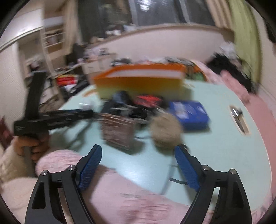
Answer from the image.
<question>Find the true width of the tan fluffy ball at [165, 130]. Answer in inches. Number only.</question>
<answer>1.6</answer>
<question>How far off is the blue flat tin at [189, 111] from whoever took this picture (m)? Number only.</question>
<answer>0.163</answer>
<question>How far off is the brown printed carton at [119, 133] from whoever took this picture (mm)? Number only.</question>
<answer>140</answer>
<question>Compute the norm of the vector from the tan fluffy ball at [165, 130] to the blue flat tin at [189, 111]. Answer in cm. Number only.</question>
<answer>6.6</answer>
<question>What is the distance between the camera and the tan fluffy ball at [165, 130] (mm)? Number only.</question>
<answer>130</answer>
